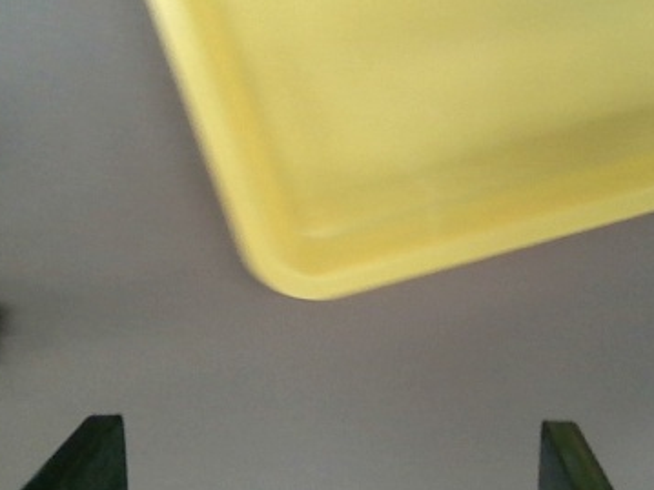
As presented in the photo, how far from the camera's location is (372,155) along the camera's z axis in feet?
1.25

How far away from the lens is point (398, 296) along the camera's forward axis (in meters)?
0.42

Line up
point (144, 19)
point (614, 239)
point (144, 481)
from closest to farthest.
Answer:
1. point (144, 19)
2. point (614, 239)
3. point (144, 481)

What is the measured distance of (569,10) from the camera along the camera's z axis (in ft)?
1.14

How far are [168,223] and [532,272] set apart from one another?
0.694 ft

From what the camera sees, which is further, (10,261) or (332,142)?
(10,261)

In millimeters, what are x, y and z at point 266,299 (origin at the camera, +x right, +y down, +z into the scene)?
(-34, 31, 421)

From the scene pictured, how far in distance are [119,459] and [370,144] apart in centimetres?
25.3

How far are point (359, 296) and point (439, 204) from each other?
7.3 cm

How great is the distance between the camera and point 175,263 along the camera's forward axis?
412 millimetres

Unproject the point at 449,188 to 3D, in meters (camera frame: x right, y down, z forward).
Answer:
(0.068, -0.032, 0.390)

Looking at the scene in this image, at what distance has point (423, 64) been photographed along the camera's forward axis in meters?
0.36

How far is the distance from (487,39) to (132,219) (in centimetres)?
21.7

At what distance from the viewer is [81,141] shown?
38.2 cm

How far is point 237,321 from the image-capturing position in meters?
0.43

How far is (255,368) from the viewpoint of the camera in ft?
1.45

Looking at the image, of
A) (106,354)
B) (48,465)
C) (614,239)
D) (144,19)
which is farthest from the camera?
(106,354)

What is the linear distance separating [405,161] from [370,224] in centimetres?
4.2

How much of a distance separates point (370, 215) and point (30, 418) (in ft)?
0.81

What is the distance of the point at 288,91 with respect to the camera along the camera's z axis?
36.7 centimetres

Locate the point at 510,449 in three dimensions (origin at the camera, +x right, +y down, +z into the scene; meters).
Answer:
(0.121, 0.133, 0.466)

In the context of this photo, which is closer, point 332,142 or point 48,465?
point 48,465

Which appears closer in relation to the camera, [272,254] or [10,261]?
[272,254]
